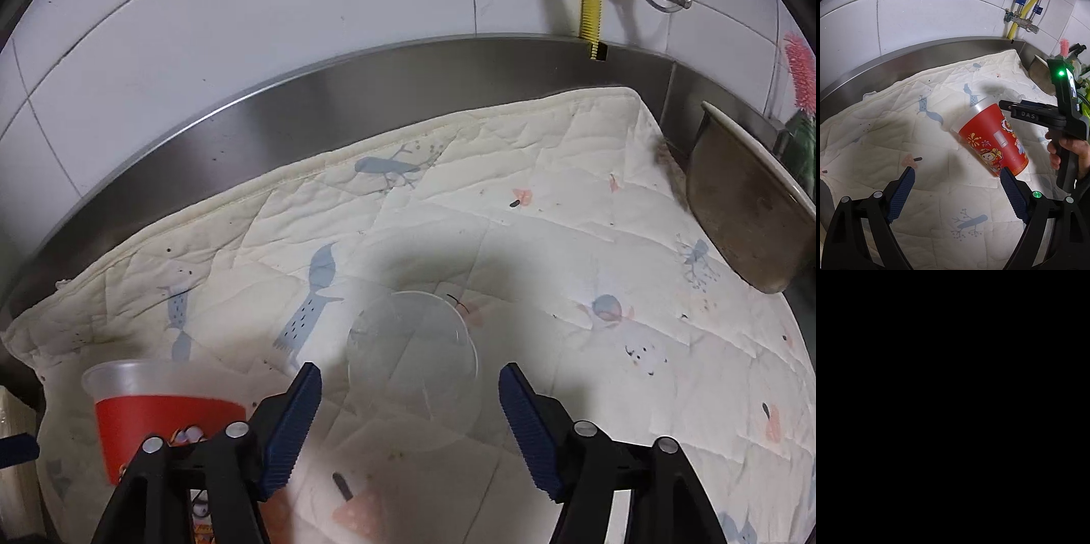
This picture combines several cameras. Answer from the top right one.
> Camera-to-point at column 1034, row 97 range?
14.0 inches.
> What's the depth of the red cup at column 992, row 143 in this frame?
6.5 inches.
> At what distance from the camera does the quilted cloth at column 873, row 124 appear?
7.1 inches.
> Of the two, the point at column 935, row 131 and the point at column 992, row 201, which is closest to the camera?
The point at column 992, row 201.
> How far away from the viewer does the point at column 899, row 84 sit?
6.9 inches.
